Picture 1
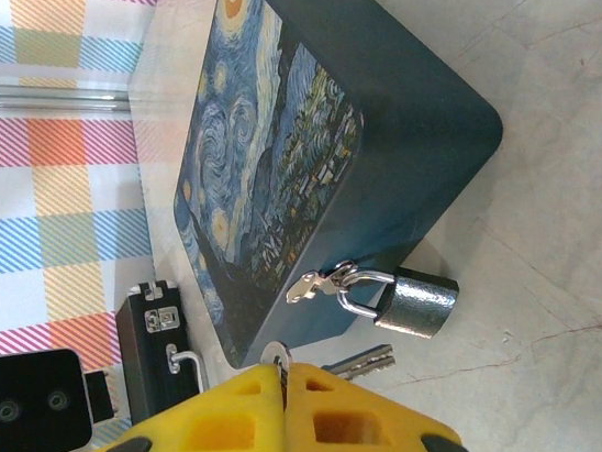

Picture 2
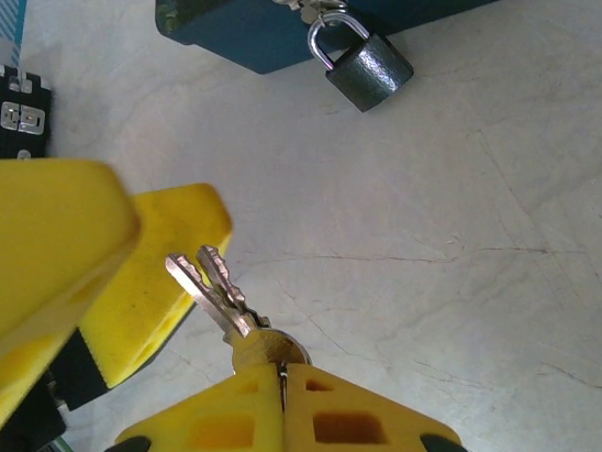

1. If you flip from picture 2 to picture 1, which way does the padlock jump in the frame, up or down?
Down
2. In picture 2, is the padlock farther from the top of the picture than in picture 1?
No
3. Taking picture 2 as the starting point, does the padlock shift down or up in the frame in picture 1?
Down
